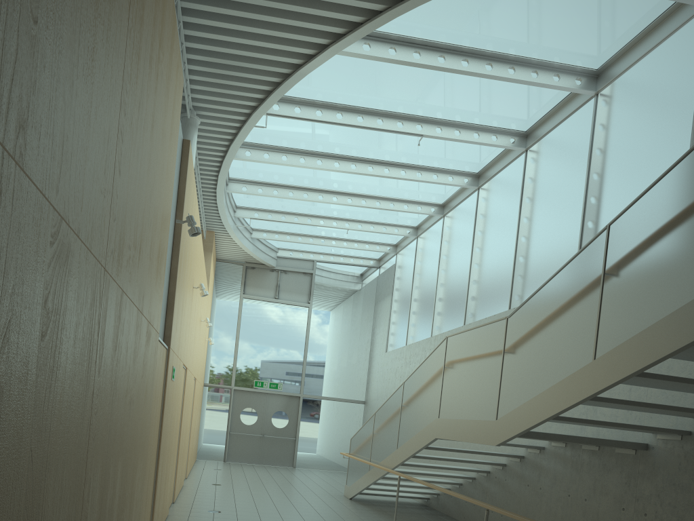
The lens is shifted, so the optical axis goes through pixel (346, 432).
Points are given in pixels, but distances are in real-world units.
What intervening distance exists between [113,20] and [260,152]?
316 inches

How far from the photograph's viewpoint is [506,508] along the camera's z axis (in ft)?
27.3

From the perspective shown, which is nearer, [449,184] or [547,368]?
[547,368]

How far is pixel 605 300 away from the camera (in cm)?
412

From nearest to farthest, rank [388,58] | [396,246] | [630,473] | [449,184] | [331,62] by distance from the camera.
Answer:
[630,473]
[388,58]
[331,62]
[449,184]
[396,246]

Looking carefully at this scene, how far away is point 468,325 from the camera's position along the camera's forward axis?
33.7 feet

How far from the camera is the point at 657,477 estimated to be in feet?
18.2

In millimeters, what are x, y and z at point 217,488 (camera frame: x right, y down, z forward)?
(-2425, 1041, 10759)

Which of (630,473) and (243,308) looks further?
(243,308)

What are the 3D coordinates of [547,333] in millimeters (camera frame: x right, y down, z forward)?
(1683, -833, 4823)

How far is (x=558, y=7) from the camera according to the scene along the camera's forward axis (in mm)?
5957

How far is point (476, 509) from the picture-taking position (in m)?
9.26

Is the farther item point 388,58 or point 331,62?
point 331,62

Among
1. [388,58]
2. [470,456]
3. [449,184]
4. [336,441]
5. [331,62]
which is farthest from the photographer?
[336,441]

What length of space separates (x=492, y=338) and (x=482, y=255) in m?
4.82

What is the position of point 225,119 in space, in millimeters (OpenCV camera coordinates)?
(-1635, -4215, 7737)

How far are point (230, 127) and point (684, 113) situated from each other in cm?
555

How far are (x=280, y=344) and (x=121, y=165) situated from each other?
14.1 metres

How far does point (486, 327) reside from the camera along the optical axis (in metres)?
5.98

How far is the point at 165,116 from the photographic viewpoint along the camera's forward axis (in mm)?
3863

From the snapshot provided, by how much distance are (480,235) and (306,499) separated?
18.6ft

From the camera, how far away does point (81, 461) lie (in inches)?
96.8

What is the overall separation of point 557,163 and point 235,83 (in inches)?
173
